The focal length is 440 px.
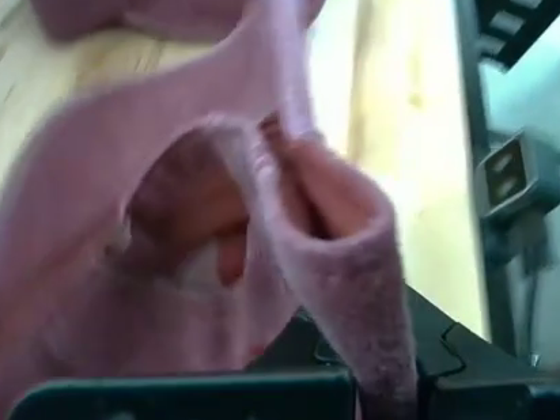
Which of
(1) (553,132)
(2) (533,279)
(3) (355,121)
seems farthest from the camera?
(1) (553,132)

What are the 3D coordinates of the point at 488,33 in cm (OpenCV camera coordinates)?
(31.1, -26.4, 62.3)

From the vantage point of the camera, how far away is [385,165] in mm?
302

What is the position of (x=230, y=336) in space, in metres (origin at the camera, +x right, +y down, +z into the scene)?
(-0.022, 0.057, 0.201)

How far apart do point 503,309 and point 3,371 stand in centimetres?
26.3

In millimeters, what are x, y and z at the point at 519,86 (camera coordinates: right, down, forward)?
(984, -509, 1700)

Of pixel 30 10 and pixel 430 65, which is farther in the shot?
pixel 430 65

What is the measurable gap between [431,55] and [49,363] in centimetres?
35.1

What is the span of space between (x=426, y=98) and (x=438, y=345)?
1.032 feet

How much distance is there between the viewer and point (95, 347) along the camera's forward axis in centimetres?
19.7

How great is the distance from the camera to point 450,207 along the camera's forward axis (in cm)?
29.8

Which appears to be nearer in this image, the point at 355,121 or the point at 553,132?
the point at 355,121

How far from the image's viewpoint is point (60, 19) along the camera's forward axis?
0.281m

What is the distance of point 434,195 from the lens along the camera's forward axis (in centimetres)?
30.0

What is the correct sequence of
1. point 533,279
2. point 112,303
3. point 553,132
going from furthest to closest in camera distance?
point 553,132 > point 533,279 > point 112,303

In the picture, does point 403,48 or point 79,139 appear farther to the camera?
point 403,48

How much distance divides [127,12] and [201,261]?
7.03 inches

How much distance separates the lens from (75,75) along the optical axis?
27.8 cm

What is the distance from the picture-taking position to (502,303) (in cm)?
26.5

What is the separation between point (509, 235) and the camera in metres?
0.264

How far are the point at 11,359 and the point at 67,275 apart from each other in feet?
0.126

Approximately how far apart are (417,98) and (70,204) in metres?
0.256

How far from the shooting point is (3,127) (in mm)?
252
